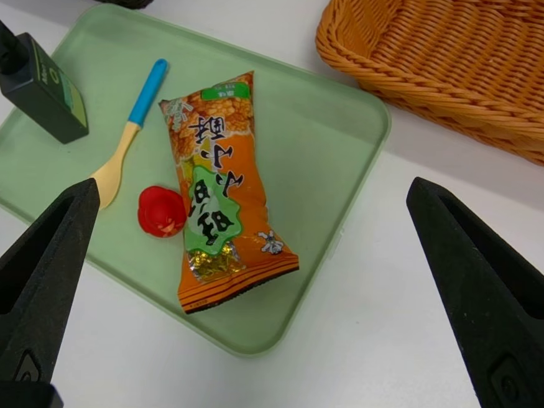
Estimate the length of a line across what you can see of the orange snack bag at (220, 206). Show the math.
True size ≈ 18.6 cm
Opposite edges: (193, 93), (242, 292)
Size in pixels = √((242 − 193)² + (292 − 93)²) = 205 px
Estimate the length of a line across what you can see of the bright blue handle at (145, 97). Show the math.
True size ≈ 7.8 cm
Opposite edges: (134, 123), (163, 59)
Size in pixels = √((163 − 134)² + (123 − 59)²) = 70 px
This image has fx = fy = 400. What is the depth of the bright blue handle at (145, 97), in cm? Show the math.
Distance from the camera = focal length × true size / size in pixels = 400 × 7.8 / 70 = 44.6 cm
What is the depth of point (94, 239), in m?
0.40
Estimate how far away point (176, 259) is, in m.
0.38
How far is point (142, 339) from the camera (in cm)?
36.3
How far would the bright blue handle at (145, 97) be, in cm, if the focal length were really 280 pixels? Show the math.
Distance from the camera = focal length × true size / size in pixels = 280 × 7.8 / 70 = 31.2 cm
